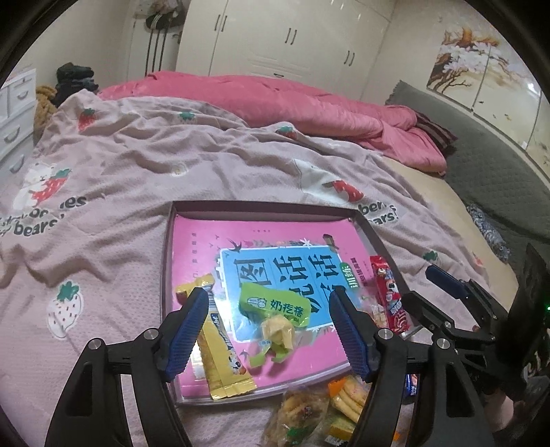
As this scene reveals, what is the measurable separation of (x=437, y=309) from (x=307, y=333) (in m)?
0.13

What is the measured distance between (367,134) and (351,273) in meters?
0.80

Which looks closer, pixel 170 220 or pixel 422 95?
pixel 170 220

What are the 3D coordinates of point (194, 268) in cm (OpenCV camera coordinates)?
(-8.5, 3.6, 22.4)

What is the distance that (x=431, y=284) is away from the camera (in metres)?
0.30

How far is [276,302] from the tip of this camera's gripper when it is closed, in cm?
8.3

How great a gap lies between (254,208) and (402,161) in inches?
37.80

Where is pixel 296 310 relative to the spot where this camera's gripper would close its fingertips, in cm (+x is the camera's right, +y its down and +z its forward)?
(2.7, 4.3, 7.8)

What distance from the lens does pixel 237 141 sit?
1.442 feet

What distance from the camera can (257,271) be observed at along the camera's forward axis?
0.806 feet

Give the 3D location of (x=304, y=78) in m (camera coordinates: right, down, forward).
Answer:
(0.417, -1.922, 2.050)

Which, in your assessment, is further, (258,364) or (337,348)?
(337,348)

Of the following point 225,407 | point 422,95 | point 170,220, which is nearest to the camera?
point 225,407

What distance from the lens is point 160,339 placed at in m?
0.07

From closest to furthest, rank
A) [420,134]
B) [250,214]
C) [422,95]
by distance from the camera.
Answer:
[250,214] < [420,134] < [422,95]

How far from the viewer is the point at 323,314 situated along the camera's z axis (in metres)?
0.23

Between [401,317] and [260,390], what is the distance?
0.19m

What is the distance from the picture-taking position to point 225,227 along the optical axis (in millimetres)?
277

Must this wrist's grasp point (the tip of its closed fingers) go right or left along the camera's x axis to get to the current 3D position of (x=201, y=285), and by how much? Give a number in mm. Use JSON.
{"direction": "left", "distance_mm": 65}

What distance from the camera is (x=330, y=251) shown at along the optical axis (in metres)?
0.30

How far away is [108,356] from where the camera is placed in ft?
0.19

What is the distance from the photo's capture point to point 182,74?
0.97 m

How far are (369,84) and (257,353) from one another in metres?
3.22

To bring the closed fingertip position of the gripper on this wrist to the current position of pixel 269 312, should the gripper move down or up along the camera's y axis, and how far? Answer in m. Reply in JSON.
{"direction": "down", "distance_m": 0.039}

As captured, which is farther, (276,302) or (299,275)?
(299,275)

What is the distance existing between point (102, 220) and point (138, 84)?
2.444 feet

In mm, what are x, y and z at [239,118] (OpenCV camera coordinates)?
(-89, -332, 534)
